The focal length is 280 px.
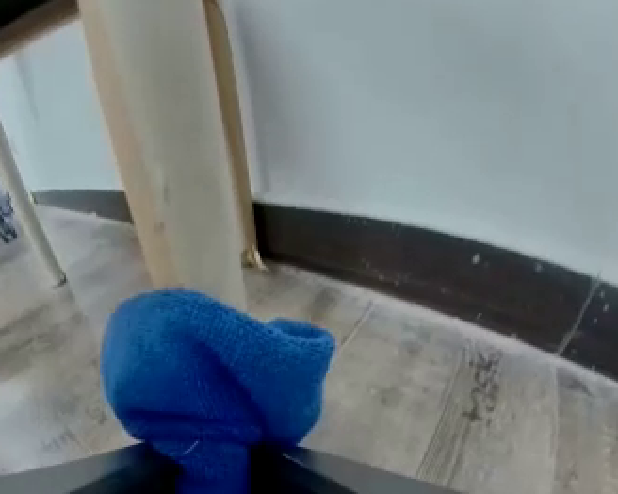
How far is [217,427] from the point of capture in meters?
0.073

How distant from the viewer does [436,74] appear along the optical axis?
23.9cm

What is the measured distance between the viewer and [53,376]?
19.5 centimetres

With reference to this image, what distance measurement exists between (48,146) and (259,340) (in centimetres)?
117.9

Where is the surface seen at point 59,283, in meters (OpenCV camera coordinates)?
(-0.410, 0.046, 0.354)

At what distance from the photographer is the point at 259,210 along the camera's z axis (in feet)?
1.274

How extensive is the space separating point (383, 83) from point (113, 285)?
1.390 feet

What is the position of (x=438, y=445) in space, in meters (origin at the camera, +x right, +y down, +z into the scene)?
(0.104, 0.137, 0.181)

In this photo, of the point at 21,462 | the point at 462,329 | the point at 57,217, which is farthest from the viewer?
the point at 57,217

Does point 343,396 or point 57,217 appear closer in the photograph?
point 343,396

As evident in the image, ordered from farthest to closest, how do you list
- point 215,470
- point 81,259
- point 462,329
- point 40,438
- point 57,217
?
point 57,217, point 81,259, point 462,329, point 40,438, point 215,470

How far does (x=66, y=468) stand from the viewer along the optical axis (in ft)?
0.140

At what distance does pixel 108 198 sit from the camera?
62.5 centimetres

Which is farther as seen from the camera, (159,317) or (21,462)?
(21,462)

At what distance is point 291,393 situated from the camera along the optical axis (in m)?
0.085

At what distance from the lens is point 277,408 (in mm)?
82

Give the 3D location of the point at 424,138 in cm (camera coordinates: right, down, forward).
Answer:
(10.7, -9.9, 26.6)

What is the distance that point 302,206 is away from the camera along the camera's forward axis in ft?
1.175

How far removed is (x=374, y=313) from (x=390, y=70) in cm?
23.8

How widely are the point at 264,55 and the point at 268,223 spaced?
205 millimetres

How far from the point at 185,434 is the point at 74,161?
3.067 ft

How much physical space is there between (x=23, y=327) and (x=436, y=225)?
0.530 metres

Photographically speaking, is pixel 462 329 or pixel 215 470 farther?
pixel 462 329
